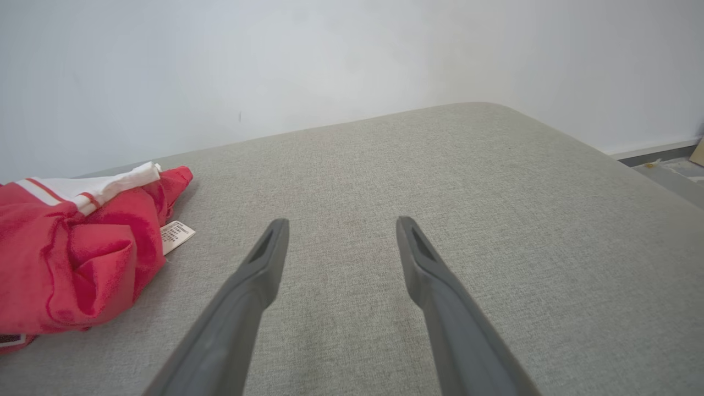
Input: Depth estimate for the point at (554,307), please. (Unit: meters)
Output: Approx. 0.153 m
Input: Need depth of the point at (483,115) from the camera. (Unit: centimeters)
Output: Approx. 39.3 cm
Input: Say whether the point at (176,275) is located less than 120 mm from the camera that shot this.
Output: No
